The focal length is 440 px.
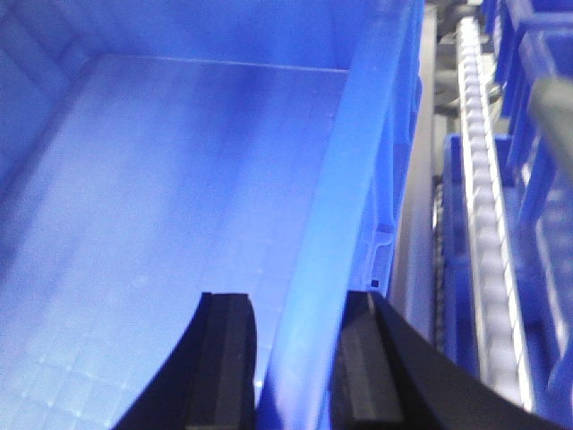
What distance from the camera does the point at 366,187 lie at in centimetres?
13.3

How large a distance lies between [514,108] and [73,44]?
49.6 cm

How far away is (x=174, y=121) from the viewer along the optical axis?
35.7 centimetres

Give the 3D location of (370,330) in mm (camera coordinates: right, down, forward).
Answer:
(20, 31, 104)

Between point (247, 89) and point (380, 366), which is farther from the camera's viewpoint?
point (247, 89)

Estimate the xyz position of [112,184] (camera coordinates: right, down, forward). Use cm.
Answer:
(-13.4, -1.2, 34.7)

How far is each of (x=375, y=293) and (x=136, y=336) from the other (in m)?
0.207

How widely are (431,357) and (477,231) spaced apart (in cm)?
45.7

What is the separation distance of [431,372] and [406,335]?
0.045 feet

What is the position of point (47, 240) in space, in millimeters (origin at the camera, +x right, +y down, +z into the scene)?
(-177, 31, 336)

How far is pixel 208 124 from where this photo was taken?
34.8 centimetres

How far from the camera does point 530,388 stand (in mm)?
376

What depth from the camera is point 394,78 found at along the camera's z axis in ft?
0.610

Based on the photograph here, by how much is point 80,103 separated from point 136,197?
4.85 inches

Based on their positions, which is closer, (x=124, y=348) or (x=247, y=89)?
(x=124, y=348)

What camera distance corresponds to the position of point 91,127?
1.235 feet

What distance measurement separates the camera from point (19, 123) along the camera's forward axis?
377mm

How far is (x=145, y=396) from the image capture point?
0.079 meters

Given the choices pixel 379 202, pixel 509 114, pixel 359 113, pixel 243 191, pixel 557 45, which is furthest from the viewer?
pixel 509 114

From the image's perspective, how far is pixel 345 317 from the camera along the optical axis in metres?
0.107

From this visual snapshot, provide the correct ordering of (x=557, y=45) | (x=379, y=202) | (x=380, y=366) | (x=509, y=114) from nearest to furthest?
(x=380, y=366) < (x=379, y=202) < (x=557, y=45) < (x=509, y=114)

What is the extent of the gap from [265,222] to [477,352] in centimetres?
24.8
